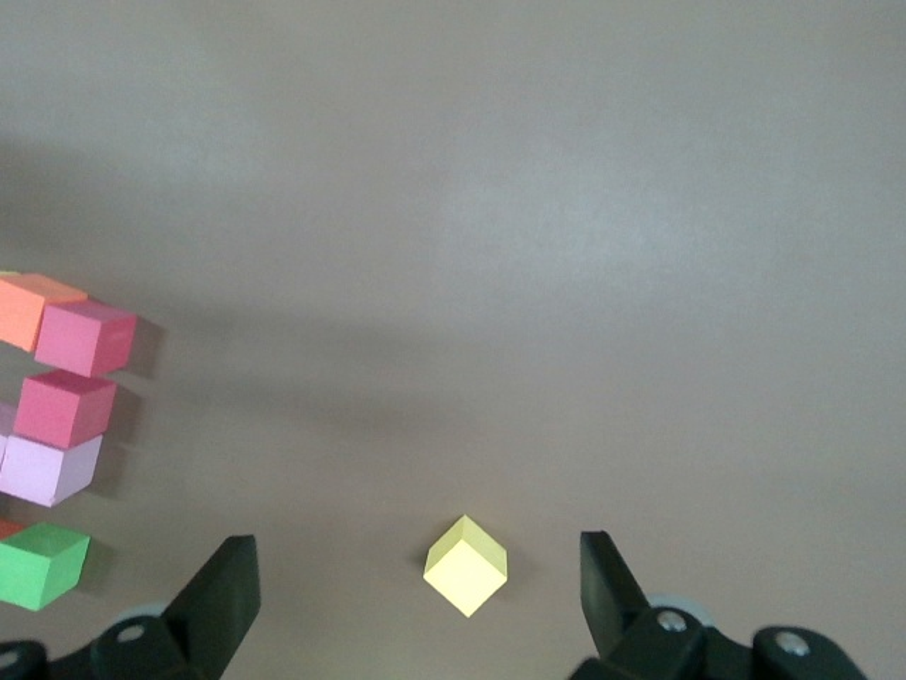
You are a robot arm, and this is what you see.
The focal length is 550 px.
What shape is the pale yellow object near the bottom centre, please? It is shaped like a cube.
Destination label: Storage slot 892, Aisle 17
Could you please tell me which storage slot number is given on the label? Slot 892
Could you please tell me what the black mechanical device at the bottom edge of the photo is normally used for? Gripping and picking up objects
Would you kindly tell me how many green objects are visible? Just one
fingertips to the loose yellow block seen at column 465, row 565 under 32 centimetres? No
